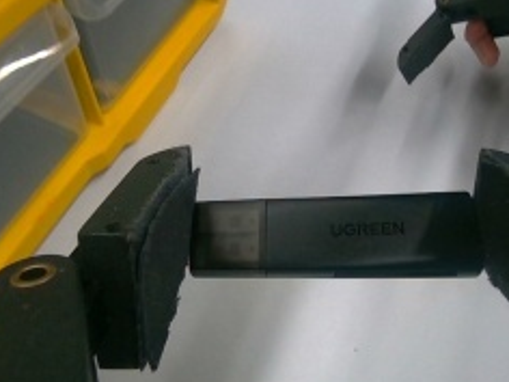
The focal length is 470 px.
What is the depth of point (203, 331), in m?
0.22
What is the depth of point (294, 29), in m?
0.35
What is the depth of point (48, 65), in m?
0.18
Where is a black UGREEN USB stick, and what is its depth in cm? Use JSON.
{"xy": [402, 234], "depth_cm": 8.6}
